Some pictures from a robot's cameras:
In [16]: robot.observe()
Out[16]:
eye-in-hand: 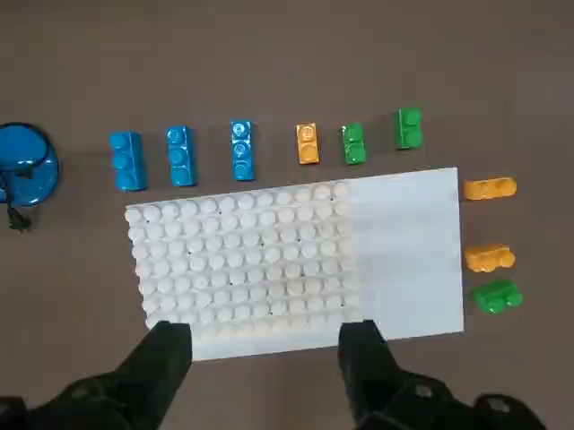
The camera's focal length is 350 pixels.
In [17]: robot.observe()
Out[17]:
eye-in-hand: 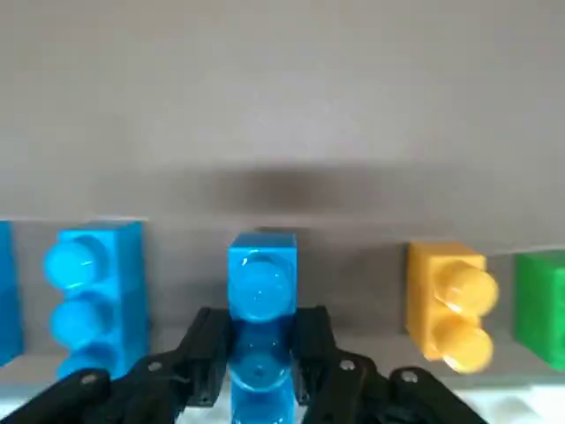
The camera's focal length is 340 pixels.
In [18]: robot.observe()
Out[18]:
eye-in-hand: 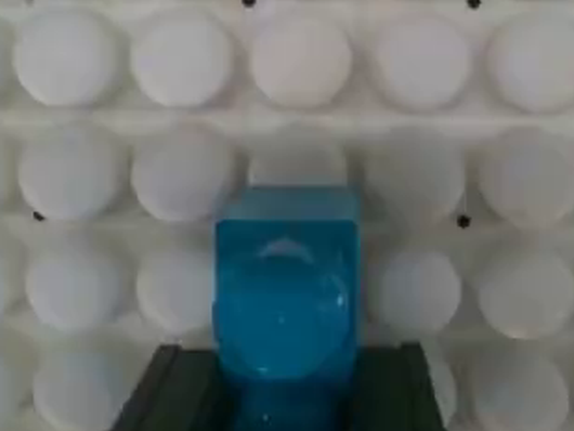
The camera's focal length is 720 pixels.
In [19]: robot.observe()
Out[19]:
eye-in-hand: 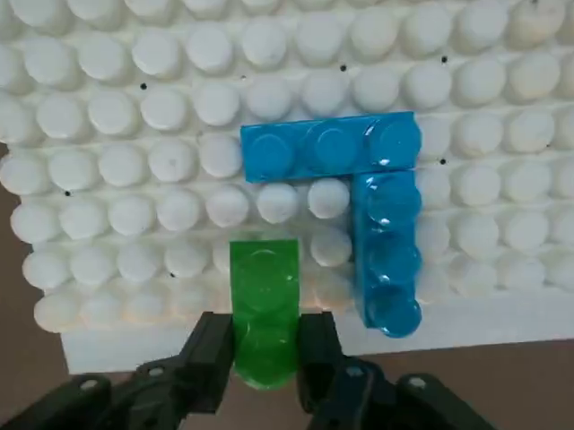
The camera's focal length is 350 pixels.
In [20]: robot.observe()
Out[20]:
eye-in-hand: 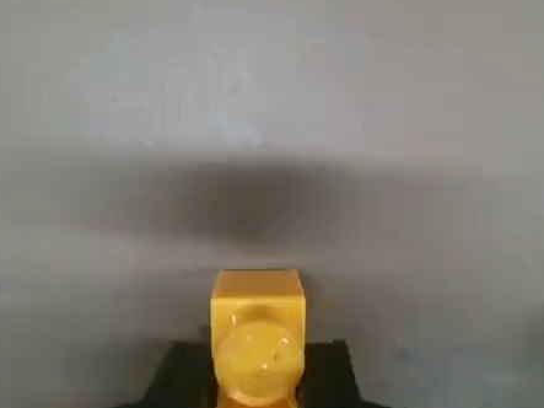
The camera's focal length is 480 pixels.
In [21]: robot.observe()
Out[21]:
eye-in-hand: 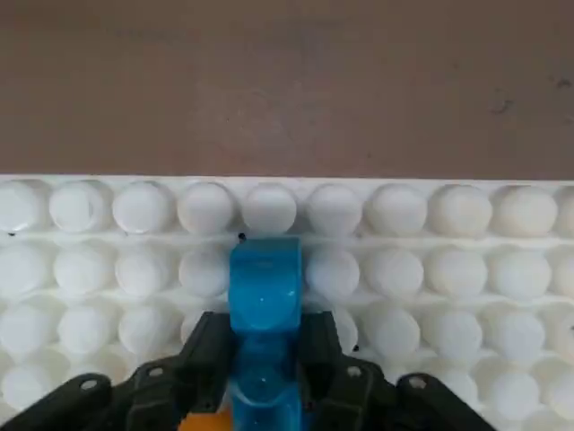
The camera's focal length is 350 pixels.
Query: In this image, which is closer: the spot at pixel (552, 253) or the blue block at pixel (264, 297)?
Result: The blue block at pixel (264, 297).
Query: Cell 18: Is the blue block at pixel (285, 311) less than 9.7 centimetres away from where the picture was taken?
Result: No.
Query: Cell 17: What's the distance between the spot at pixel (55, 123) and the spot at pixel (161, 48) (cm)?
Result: 8 centimetres.
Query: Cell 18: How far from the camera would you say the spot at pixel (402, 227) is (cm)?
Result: 20 centimetres.
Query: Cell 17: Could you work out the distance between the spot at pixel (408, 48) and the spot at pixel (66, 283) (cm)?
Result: 24 centimetres.
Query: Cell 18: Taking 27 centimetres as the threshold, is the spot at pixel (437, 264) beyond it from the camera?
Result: No.
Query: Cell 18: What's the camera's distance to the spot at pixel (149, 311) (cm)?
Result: 21 centimetres.
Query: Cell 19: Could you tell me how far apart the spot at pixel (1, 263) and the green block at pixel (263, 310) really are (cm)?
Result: 24 centimetres.
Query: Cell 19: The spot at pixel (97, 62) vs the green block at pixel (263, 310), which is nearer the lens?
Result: The green block at pixel (263, 310).
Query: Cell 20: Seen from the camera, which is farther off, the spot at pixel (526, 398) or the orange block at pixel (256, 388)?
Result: The spot at pixel (526, 398).
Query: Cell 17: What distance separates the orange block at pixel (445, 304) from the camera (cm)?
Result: 18 centimetres.
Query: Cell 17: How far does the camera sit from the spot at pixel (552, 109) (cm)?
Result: 21 centimetres.
